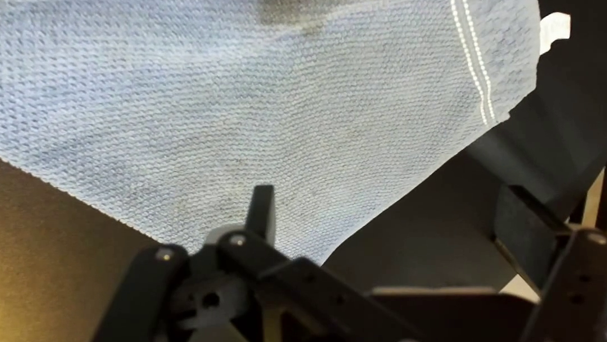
The depth at the spot at (275, 100) is 11 inches.
Checking the spot at (477, 278) against the spot at (404, 100), the farther from the camera turns out to be the spot at (477, 278).
The depth of the spot at (93, 71) is 9 inches.
Comparing the spot at (82, 133) with the spot at (602, 79), the object at greater depth is the spot at (602, 79).
Measured in 3D, the distance from the spot at (93, 71) to the spot at (477, 278) is 26 inches.
